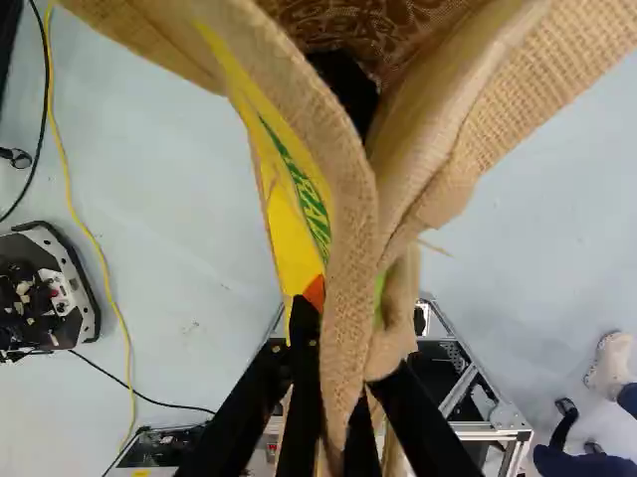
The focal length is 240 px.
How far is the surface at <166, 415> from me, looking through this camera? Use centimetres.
121.2 cm
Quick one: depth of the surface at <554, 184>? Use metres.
0.783 m
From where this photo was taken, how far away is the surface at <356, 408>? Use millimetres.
97 mm
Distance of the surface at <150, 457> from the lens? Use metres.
1.089 m
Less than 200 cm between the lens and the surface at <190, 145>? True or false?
True
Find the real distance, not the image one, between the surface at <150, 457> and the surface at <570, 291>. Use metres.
1.967 m
